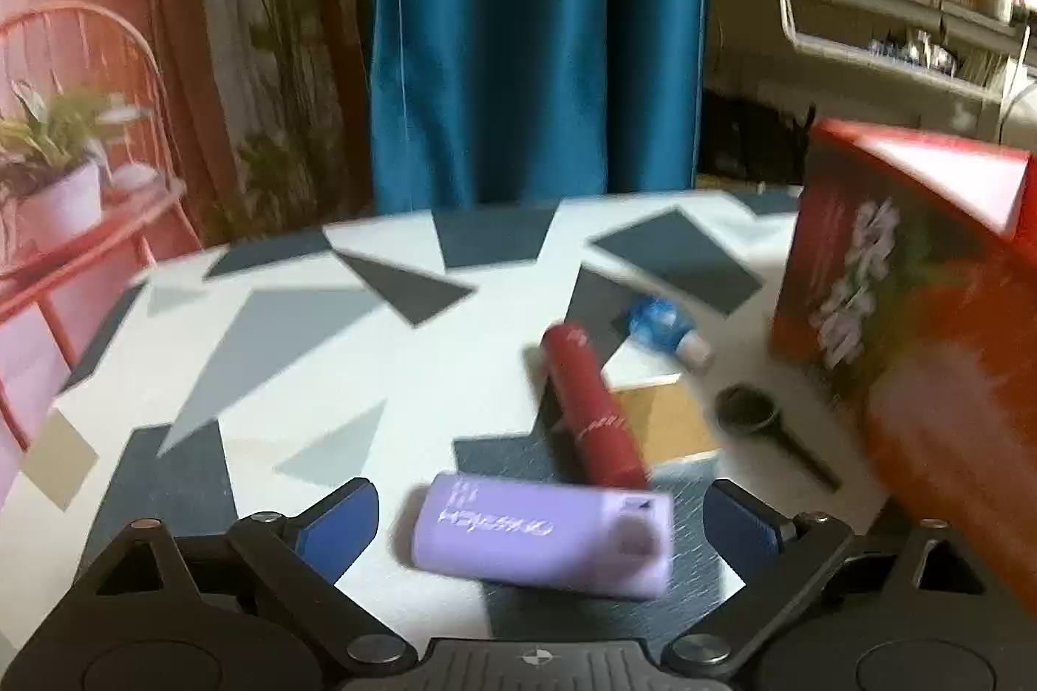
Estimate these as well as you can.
The estimated distance from the purple stick case @ (481,528) to the red box @ (961,294) is 19.2 centimeters.
The true width of the small blue bottle @ (658,324) is 2.5 centimeters.
